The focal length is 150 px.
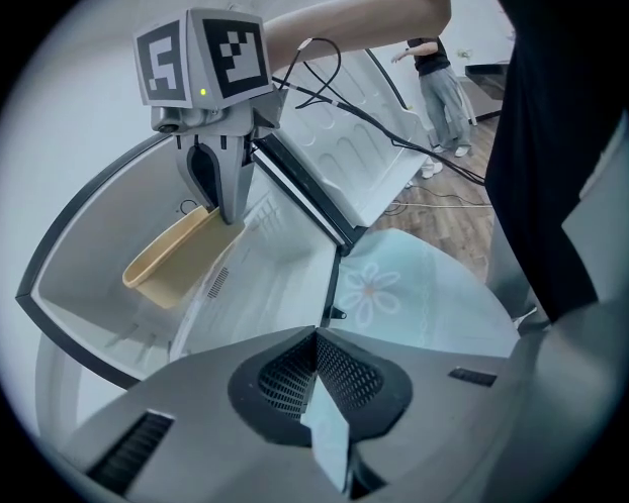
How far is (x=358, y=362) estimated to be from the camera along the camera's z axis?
5.6 cm

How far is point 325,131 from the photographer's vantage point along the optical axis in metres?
0.272

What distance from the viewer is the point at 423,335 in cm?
20.2

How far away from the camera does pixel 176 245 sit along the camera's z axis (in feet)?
0.370

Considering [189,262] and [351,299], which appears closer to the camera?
[189,262]

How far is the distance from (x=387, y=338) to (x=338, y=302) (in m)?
0.144

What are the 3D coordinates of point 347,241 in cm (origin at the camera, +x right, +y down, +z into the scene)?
(8.6, -2.5, 39.2)

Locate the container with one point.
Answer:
[170,259]

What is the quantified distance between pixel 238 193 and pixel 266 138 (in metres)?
0.171

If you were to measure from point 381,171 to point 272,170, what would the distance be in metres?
0.275

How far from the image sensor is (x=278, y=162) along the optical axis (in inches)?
10.26

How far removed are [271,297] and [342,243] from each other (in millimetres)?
269

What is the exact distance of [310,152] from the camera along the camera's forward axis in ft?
0.914

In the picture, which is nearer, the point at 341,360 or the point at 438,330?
the point at 341,360

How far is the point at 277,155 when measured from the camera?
0.252 meters

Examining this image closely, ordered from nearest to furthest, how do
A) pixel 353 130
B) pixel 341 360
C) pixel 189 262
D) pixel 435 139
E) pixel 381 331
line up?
pixel 341 360 < pixel 189 262 < pixel 381 331 < pixel 353 130 < pixel 435 139

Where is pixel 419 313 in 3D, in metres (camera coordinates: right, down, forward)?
(0.184, 0.111, 0.227)

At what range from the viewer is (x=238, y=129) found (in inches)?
3.59
